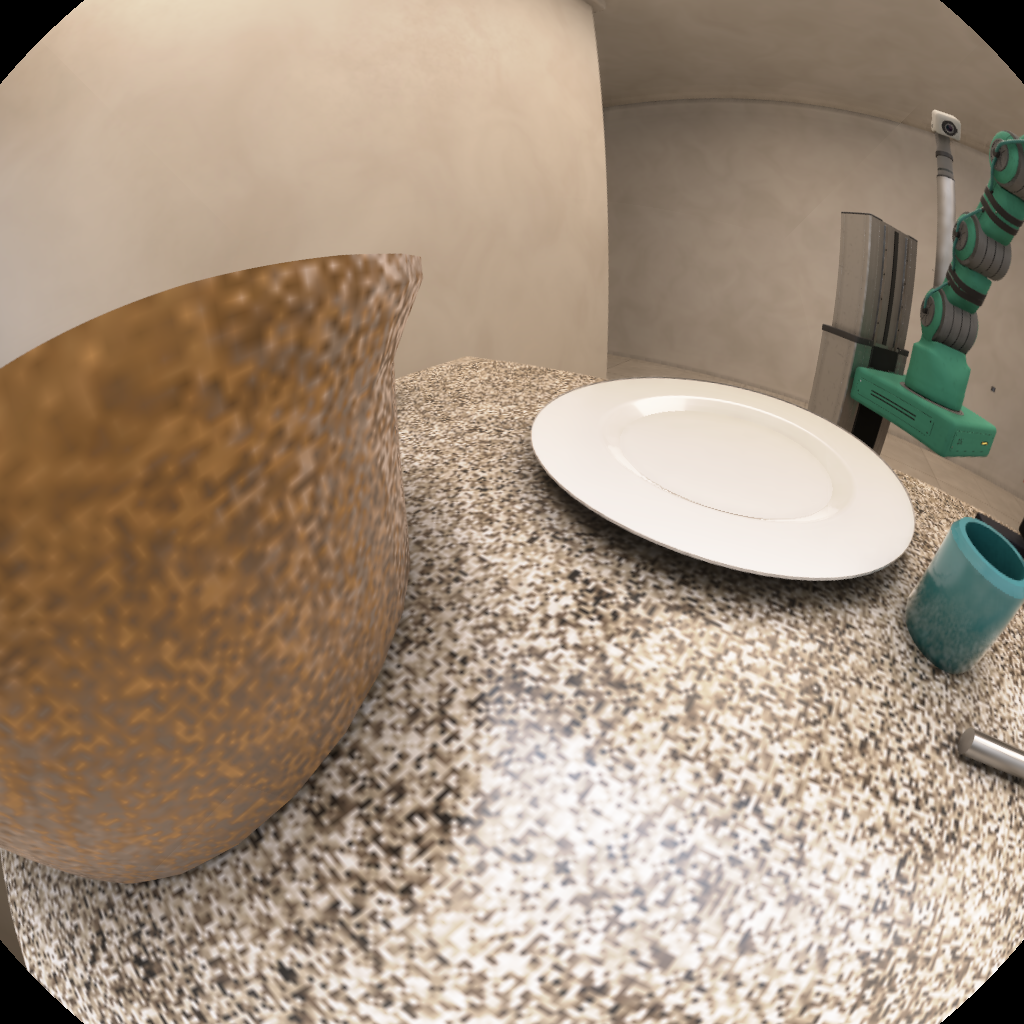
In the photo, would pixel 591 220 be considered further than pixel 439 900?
Yes

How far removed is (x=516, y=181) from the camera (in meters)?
1.228

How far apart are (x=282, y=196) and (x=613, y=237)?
3.918 metres

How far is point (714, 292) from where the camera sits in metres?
3.178

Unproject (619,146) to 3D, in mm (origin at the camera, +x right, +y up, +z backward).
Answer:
(1116, 3795, -2847)

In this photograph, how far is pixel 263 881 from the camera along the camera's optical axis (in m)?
0.070

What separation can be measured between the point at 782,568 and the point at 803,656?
41 millimetres

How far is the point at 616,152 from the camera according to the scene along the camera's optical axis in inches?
114.54

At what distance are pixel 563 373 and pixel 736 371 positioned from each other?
3895mm

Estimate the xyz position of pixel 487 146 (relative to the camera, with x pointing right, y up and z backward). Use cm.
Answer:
(-9.1, 135.8, -105.7)

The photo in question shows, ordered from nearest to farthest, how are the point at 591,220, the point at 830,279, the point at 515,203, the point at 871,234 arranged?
the point at 871,234
the point at 515,203
the point at 591,220
the point at 830,279

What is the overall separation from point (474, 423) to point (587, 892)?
32.9 cm

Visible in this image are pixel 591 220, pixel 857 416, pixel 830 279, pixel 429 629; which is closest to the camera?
pixel 429 629

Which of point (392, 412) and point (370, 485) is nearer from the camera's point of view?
point (370, 485)

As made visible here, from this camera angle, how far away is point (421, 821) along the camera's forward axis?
0.096 m

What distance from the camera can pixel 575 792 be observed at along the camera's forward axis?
10.3 centimetres

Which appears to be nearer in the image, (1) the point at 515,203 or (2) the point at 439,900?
(2) the point at 439,900

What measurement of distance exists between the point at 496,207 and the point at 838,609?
163.0 centimetres

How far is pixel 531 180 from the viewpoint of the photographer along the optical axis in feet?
4.189

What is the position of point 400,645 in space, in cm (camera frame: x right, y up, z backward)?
(-4.6, -5.5, -15.5)

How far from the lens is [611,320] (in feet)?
13.420

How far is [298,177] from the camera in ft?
2.289

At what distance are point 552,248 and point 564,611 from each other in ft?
6.048
